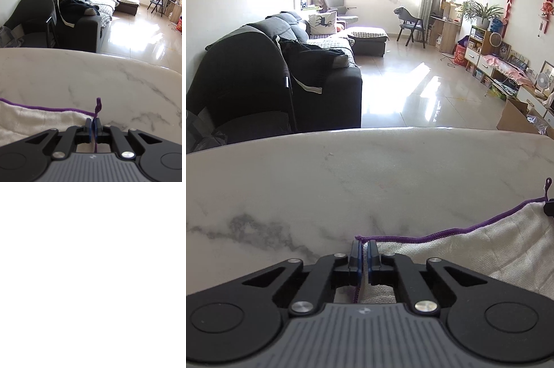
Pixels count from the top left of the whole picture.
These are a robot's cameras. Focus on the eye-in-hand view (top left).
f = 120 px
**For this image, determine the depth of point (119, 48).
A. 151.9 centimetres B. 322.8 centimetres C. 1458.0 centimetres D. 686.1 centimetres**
A

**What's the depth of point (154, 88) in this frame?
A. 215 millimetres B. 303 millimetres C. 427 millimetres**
A

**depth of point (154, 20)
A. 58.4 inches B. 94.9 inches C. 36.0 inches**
B

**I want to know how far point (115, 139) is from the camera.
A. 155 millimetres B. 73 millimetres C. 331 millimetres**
B

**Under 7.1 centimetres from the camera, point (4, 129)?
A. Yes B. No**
B

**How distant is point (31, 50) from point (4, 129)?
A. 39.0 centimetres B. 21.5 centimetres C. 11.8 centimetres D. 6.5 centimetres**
B

